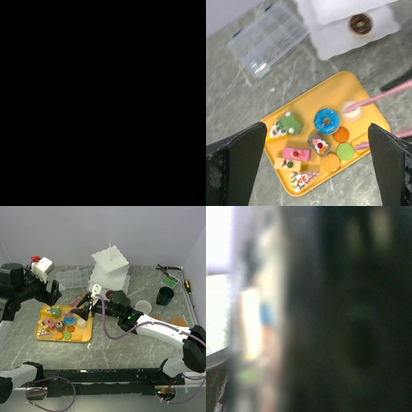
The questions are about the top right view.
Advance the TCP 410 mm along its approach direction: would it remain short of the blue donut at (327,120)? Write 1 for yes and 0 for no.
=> 0
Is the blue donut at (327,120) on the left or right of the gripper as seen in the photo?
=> Easy: right.
